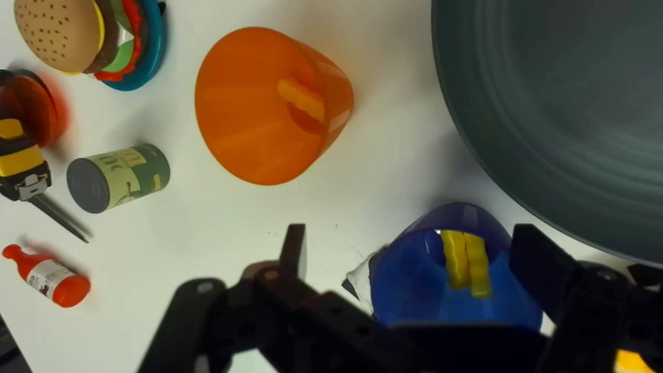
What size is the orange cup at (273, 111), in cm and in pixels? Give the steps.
Physical size ≈ 8.0 cm
Edges: (202, 61), (327, 149)
Size in the image = √((327 − 202)² + (149 − 61)²) = 153 px
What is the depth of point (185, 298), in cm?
10.4
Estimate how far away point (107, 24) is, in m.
0.265
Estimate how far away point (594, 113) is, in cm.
20.1
